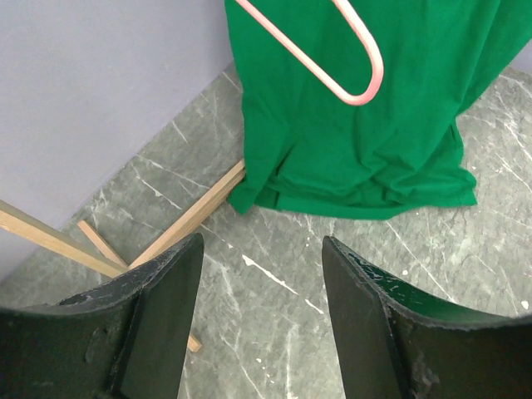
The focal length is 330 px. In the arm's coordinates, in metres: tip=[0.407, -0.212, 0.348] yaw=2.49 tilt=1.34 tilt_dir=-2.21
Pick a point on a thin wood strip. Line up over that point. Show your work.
Thin wood strip: pixel (200, 211)
Going straight down, the gripper lands at: (283, 324)
Gap right in the image ~ -0.123 m
Gap up in the image ~ 0.159 m
Image right, in the arm's axes = (cos(yaw), sin(yaw)) = (cos(2.49), sin(2.49)) = (-0.795, 0.606)
Image up, in the arm's axes = (-sin(yaw), cos(yaw)) = (-0.606, -0.795)
Move = gap right * image right + gap up * image up = -0.123 * (-0.795, 0.606) + 0.159 * (-0.606, -0.795) = (0.001, -0.201) m
New position = tip + move = (0.407, -0.212) + (0.001, -0.201) = (0.408, -0.413) m
Length of the move = sqrt(0.001**2 + (-0.201)**2) = 0.201 m
Lined up before the move (within 0.02 m)? 0.201 >= 0.02, so no
